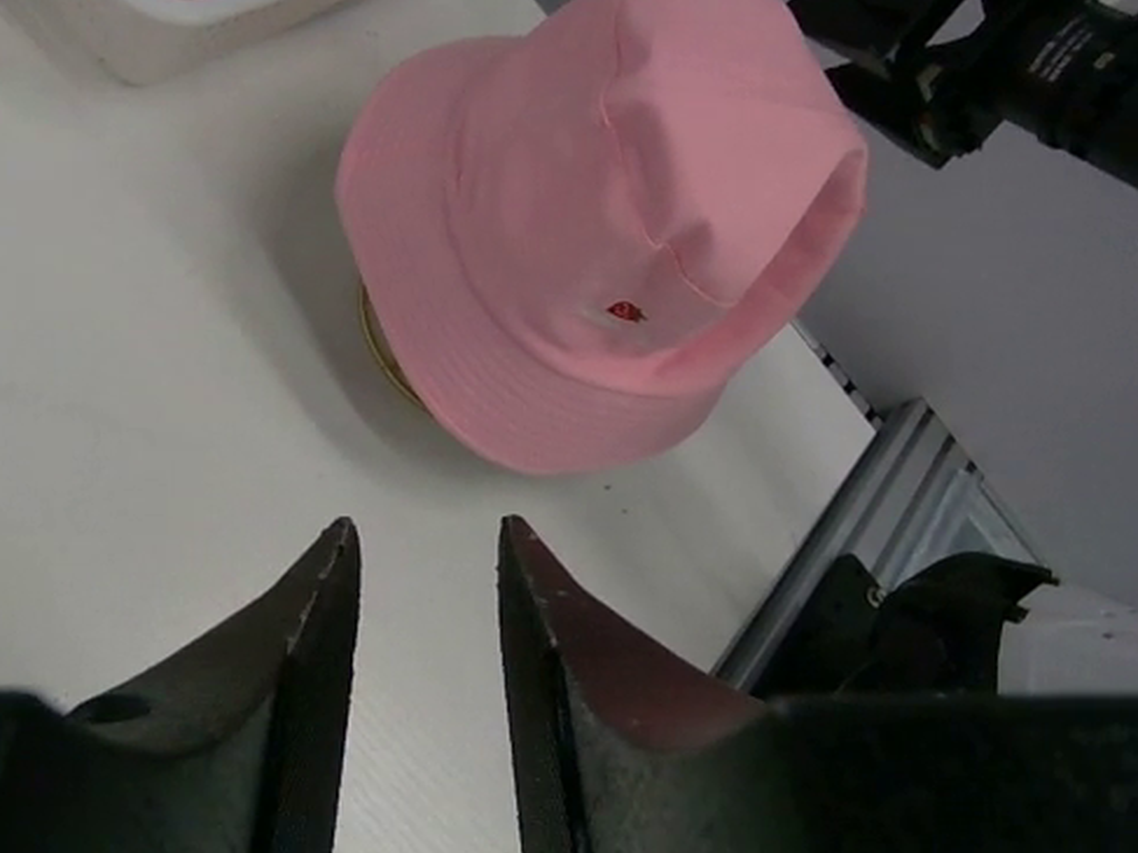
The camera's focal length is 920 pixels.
[request] Scanning this photo from top to bottom, which do you reach first, the brim or the pink hat?
[reply] the pink hat
[request] Which half of the picture (left or right) would you mask so that the part of the basket located at (150, 36) stays visible?
[reply] right
[request] Cropping away the lower part of the picture bit by bit, which of the pink hat or the brim is the last to remain?
[reply] the pink hat
